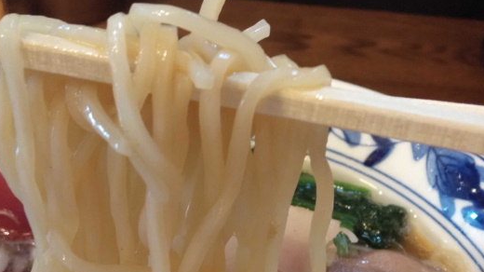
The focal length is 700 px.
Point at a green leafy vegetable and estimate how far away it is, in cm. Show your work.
Pixel: (357, 212)
Endpoints: (297, 184), (404, 234)
Apparent span = √((404 - 297)² + (234 - 184)²) = 118 px
Physical span ≈ 4.6 cm
Depth = focal length × physical span / apparent span = 700 × 4.6 / 118 = 27.3 cm
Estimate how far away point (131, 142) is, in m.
0.150
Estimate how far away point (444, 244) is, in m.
0.260
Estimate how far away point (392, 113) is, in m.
0.145
